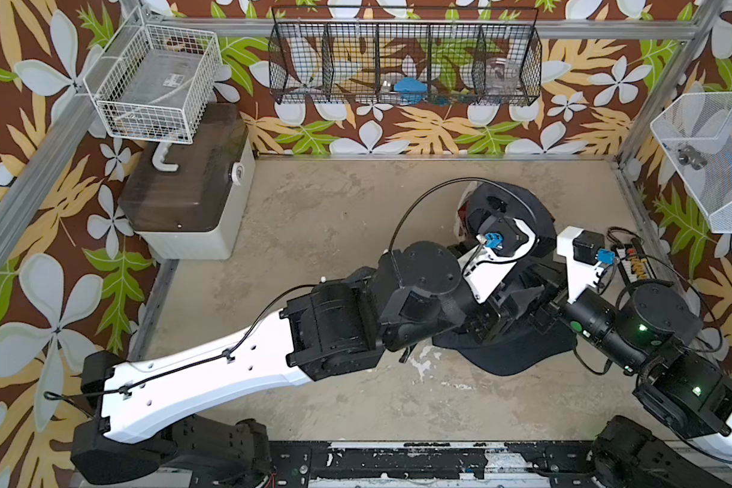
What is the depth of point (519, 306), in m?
0.467
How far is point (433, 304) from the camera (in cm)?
38.7
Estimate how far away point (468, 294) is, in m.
0.469
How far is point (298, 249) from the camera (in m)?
1.046
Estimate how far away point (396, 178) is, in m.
1.195
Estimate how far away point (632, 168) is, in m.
1.262
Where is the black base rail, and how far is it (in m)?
(569, 465), 0.758 m
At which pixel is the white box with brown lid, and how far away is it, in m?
(182, 200), 0.936 m
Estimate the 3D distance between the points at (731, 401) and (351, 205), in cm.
83.7
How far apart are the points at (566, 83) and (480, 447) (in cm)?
83.8
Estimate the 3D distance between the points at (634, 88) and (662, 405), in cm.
85.2
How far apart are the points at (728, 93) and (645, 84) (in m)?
0.224
